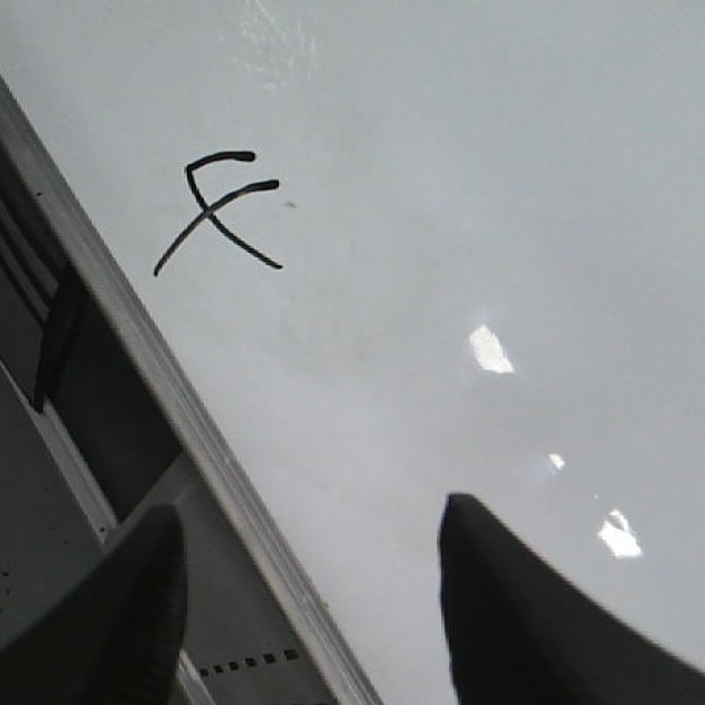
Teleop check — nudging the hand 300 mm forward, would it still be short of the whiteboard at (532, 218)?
Nope

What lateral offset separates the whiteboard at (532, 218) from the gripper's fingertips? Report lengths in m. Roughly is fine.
0.09 m to the right

